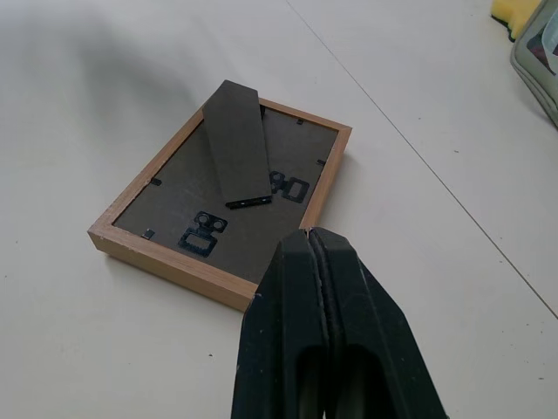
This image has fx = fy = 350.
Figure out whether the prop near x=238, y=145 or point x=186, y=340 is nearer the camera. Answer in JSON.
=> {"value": "point x=186, y=340"}
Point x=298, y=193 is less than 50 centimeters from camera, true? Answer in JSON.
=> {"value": true}
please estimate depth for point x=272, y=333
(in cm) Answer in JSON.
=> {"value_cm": 6.1}
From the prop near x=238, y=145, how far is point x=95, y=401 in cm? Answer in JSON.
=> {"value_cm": 16.7}
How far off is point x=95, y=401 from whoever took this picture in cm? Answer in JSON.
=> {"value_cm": 16.4}
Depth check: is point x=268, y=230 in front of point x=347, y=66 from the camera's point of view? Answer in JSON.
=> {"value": true}
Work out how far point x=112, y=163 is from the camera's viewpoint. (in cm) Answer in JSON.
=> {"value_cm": 25.5}
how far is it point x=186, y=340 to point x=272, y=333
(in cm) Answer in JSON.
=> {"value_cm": 14.2}
